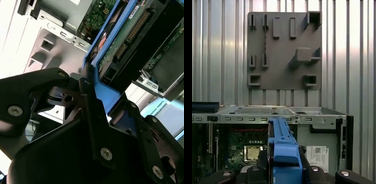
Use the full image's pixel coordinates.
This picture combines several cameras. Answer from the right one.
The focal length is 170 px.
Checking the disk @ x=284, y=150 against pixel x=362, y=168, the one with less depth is the disk @ x=284, y=150.
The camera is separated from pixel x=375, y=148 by 19.7 inches.
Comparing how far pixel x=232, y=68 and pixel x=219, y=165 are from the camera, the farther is pixel x=232, y=68.
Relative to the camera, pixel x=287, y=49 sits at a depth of 18.4 inches.
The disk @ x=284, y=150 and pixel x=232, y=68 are 15.1 inches apart.
